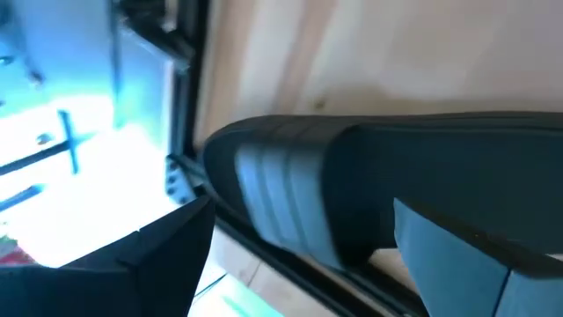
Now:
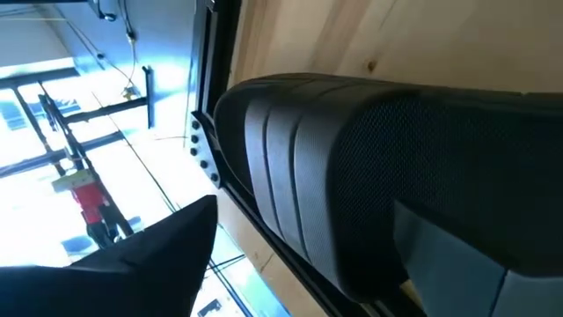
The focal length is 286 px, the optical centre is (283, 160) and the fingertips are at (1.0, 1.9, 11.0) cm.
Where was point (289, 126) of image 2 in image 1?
[281, 161]
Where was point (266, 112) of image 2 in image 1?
[255, 152]
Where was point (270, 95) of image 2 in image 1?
[254, 138]
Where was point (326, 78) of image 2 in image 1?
[296, 120]
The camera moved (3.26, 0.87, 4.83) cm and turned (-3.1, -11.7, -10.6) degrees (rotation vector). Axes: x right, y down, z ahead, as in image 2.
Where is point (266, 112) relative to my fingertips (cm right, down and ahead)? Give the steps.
In image 1: (255, 152)
Lens distortion: small
Corrected for the turn = (255, 152) rotated by (3.1, 11.7, 10.6) degrees = (317, 137)
Parallax in x = 317 - 266 = 51 px
Pixels from centre = 317 - 283 = 34 px
Depth = (focal length · move right - pixels from centre · move ahead) / parallax = (286 · 3.26 - 34 · 4.83) / 51 = (932.36 - 164.22) / 51 = 768.14 / 51 = 15.1 cm
Right of the camera = (x - centre x) · depth / focal length = (266 - 283) · 15.1 / 286 = -0.9 cm
Down from the camera = (y - centre y) · depth / focal length = (112 - 160) · 15.1 / 286 = -2.5 cm
Offset = (right, down, depth) - fingertips = (-0.9, -2.5, 15.1) - (1.0, 1.9, 11.0) = (-1.9, -4.4, 4.1) cm
Between the fingers? no
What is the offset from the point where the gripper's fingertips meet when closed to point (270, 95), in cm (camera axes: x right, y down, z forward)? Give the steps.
In image 1: (254, 138)
Lens distortion: small
Corrected for the turn = (254, 138) rotated by (3.1, 11.7, 10.6) degrees = (318, 123)
Parallax in x = 318 - 270 = 48 px
Pixels from centre = 318 - 283 = 35 px
Depth = (focal length · move right - pixels from centre · move ahead) / parallax = (286 · 3.26 - 35 · 4.83) / 48 = (932.36 - 169.05) / 48 = 763.31 / 48 = 15.9 cm
Right of the camera = (x - centre x) · depth / focal length = (270 - 283) · 15.9 / 286 = -0.7 cm
Down from the camera = (y - centre y) · depth / focal length = (95 - 160) · 15.9 / 286 = -3.6 cm
Offset = (right, down, depth) - fingertips = (-0.7, -3.6, 15.9) - (1.0, 1.9, 11.0) = (-1.7, -5.5, 4.9) cm
Between the fingers? no
